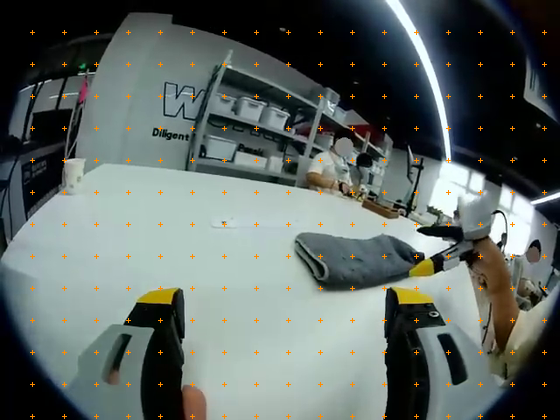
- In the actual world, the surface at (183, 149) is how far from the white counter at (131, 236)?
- 235.9 cm
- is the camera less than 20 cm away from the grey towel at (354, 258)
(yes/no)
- No
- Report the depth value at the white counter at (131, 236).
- 22.4 cm
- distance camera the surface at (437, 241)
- 96.4 cm
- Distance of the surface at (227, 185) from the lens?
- 74.7 cm
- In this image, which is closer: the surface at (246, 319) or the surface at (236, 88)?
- The surface at (246, 319)
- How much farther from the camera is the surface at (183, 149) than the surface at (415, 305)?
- 206.3 cm
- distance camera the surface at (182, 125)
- 200.0 cm
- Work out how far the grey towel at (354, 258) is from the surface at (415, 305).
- 30.0 cm
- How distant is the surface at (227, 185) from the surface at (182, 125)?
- 195.2 cm
